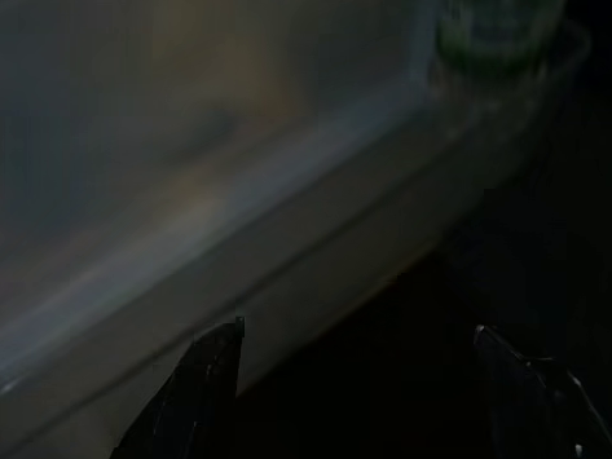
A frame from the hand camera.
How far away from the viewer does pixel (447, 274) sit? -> 536 millimeters
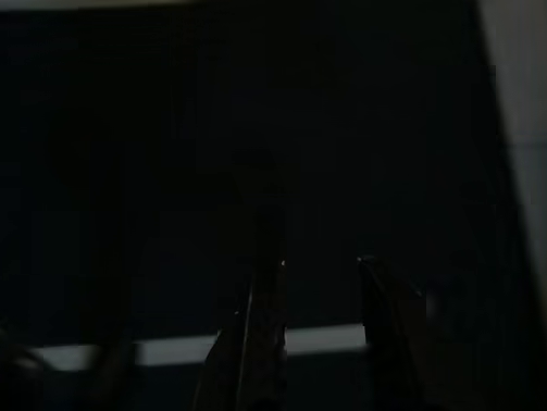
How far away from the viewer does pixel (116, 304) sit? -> 522 millimeters
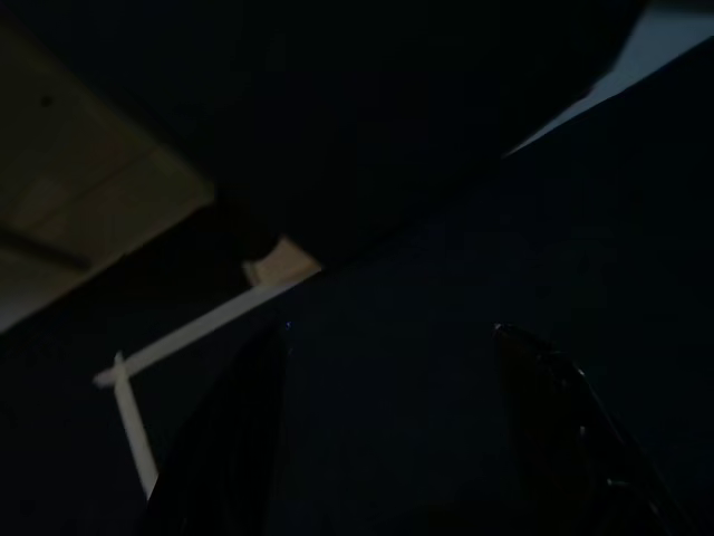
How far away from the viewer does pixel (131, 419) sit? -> 678 millimeters
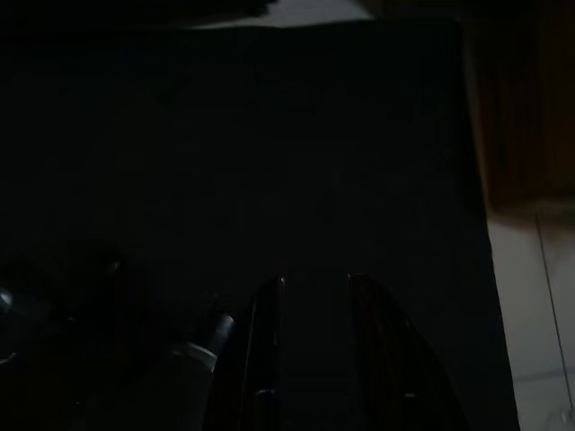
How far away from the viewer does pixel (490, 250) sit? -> 558 millimeters
